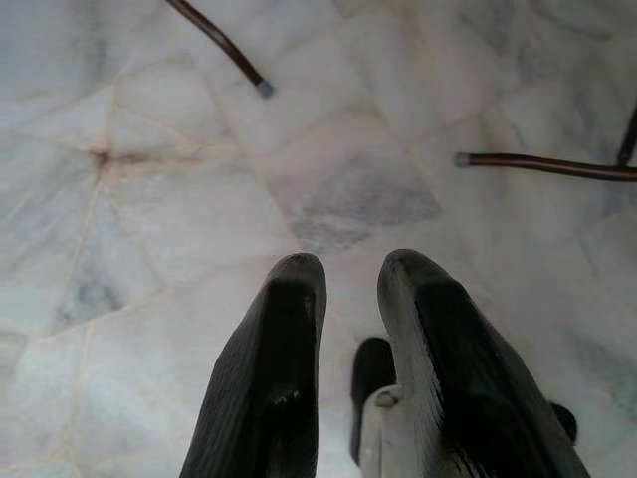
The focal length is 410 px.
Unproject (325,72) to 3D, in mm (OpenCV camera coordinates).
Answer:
(8, -331, 808)

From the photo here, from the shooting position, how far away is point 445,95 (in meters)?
0.830

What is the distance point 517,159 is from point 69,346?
83.6cm

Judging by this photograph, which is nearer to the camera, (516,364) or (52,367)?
(516,364)

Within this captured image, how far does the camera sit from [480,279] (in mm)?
722

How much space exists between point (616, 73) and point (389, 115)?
516 mm

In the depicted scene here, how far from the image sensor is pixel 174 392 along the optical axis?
660mm

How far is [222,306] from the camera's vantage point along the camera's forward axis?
68.6cm

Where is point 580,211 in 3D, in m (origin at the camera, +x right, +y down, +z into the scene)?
(0.520, -0.052, 0.807)

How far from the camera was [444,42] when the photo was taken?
33.62 inches

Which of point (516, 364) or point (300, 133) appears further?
point (300, 133)

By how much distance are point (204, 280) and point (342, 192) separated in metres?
0.287

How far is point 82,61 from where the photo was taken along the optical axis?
0.804 metres

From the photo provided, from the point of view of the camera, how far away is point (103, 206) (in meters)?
0.713

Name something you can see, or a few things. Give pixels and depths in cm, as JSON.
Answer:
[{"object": "floor", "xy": [180, 198], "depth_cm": 71.8}]

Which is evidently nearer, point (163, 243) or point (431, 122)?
point (163, 243)

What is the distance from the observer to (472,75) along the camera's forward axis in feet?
2.774

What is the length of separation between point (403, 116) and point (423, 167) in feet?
0.385
